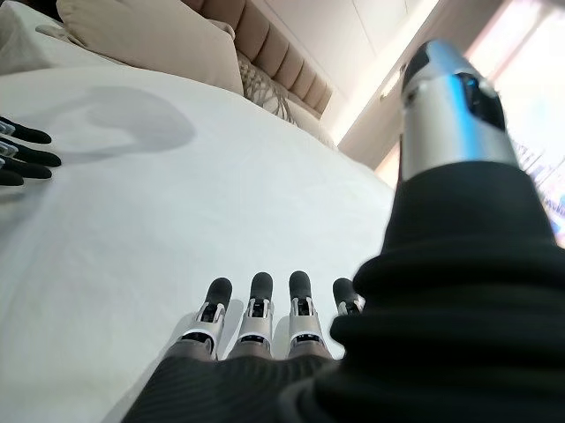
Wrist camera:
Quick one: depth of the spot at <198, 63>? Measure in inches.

~35.0 inches

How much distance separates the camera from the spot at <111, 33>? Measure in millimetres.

~665 millimetres

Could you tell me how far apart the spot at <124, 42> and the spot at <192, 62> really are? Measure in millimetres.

~222 millimetres

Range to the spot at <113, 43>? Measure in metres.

~0.666 metres

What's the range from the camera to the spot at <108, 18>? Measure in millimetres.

~668 millimetres

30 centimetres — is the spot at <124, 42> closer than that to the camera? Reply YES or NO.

NO

